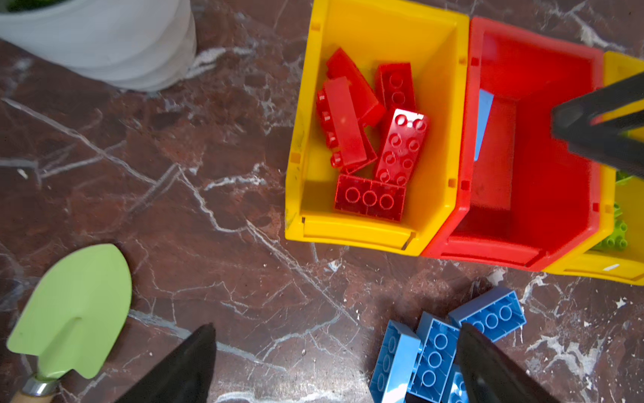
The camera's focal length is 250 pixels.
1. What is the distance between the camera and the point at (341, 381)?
24.5 centimeters.
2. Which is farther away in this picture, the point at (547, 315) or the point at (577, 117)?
The point at (547, 315).
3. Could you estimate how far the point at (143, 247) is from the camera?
23.8 centimeters.
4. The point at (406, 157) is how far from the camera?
22.0 centimeters.
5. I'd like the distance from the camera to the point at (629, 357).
26.8 centimeters.
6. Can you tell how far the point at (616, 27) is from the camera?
28.5 centimeters.
